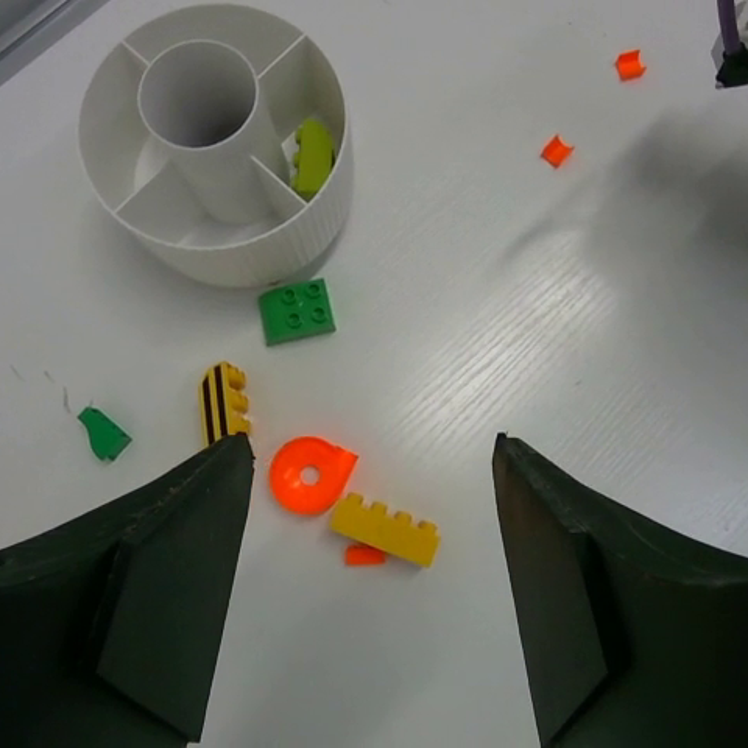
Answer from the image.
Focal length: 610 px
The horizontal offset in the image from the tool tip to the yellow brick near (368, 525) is 9 mm to the left.
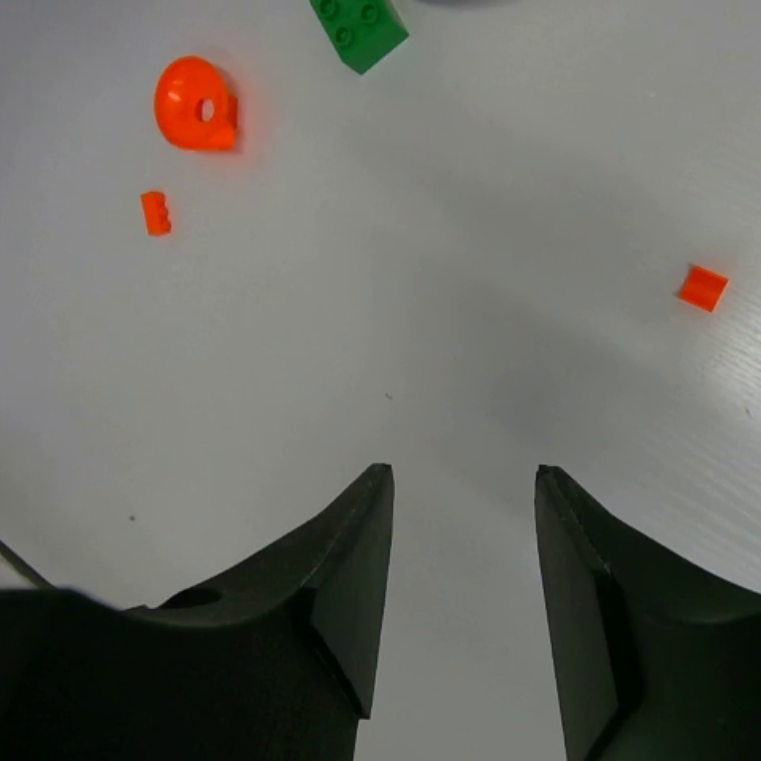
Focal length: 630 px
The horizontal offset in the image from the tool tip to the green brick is 46 mm to the left.
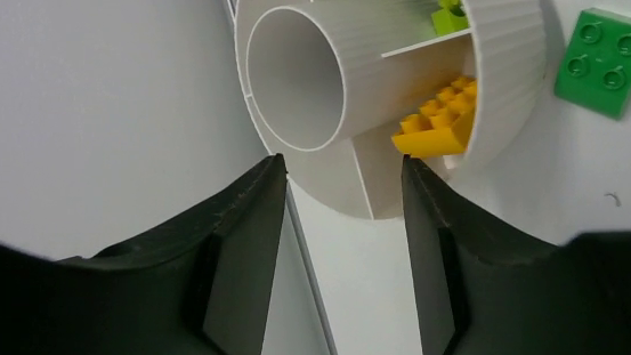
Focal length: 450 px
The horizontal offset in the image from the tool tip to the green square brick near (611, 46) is 117 mm to the right.
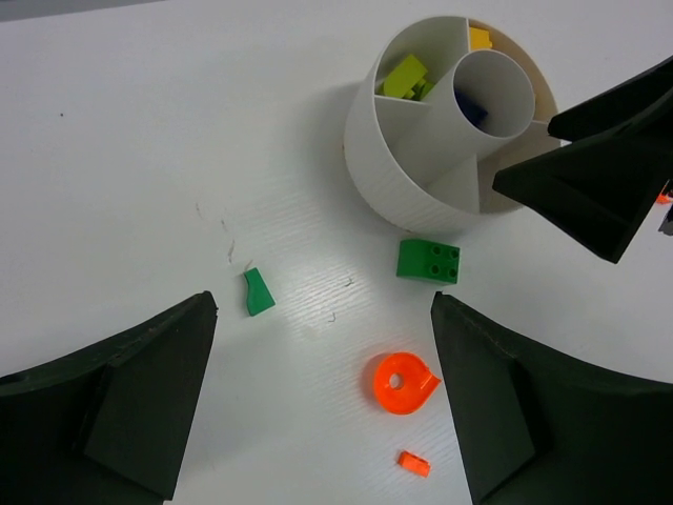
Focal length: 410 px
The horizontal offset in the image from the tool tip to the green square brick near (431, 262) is 83 mm to the right.
